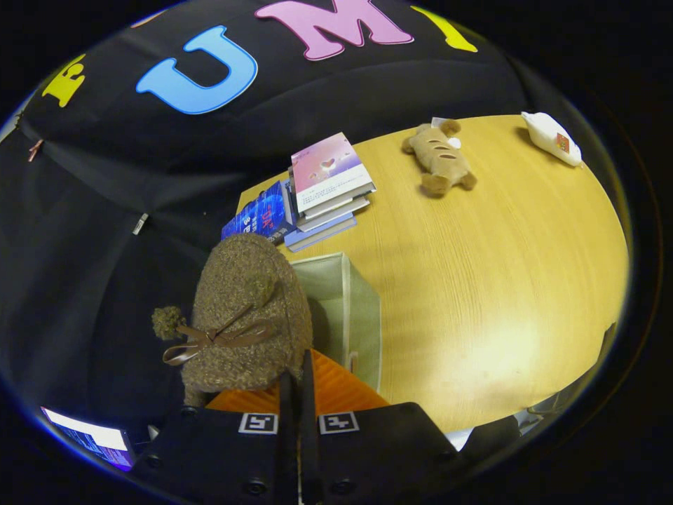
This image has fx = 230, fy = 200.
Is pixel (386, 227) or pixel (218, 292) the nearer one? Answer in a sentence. In the comparison between pixel (386, 227) and pixel (218, 292), the closer to the camera is pixel (218, 292).
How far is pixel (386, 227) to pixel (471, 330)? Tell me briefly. From pixel (386, 227) to pixel (471, 330) it is 0.278 m.
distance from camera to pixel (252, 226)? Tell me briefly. The distance between the lens and pixel (252, 226) is 0.559 m.
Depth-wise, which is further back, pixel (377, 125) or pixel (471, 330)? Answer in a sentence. Checking pixel (377, 125) against pixel (471, 330), the farther from the camera turns out to be pixel (377, 125).
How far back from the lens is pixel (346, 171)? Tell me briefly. The distance from the camera to pixel (346, 171) is 0.448 m.
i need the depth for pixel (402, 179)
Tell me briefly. The camera sees pixel (402, 179) at a depth of 0.504 m.
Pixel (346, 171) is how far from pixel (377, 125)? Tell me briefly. The estimated distance from pixel (346, 171) to pixel (377, 125) is 0.342 m.
